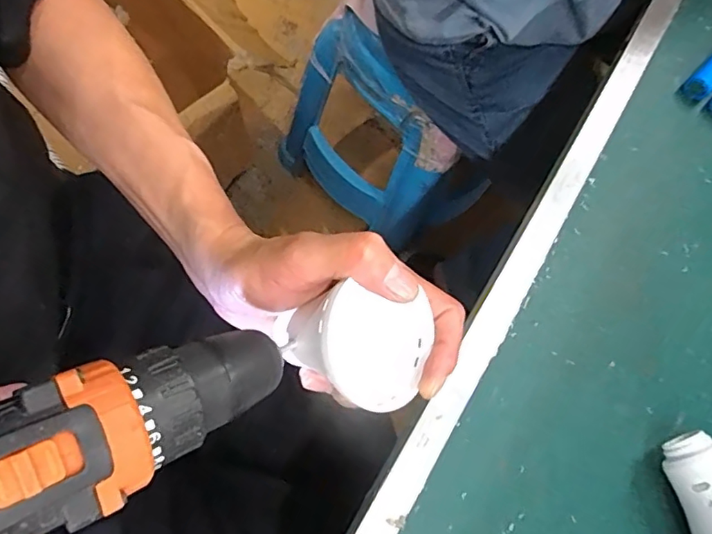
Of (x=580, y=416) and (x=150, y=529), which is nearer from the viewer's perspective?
(x=580, y=416)

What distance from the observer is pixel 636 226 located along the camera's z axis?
392 millimetres

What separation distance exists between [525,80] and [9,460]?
22.55 inches

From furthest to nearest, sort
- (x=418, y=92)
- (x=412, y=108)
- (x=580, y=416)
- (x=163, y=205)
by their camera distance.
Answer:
(x=412, y=108) → (x=418, y=92) → (x=580, y=416) → (x=163, y=205)

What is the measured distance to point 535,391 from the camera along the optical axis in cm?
34.5

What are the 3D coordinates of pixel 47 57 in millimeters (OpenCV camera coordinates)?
(-192, -131, 322)

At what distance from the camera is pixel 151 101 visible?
31.8cm

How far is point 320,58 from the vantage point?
0.862 meters

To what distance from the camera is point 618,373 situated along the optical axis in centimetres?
35.7

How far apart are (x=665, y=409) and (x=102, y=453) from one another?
33.1cm

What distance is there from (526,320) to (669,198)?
0.491ft

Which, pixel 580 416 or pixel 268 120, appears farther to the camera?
pixel 268 120

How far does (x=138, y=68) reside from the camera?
0.333 metres

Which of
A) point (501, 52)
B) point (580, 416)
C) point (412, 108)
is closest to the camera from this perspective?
point (580, 416)

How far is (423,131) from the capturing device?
2.640ft

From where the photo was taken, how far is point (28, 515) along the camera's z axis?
0.171 m

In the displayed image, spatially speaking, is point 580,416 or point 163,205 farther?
point 580,416

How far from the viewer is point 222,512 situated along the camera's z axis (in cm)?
42.5

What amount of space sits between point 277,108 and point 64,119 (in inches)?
35.55

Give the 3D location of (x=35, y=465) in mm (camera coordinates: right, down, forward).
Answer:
(-105, 65, 171)

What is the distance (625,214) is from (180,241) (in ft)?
0.991

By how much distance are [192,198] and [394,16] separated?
1.349 feet

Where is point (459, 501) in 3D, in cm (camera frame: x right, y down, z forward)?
(5.9, 13.5, 31.7)
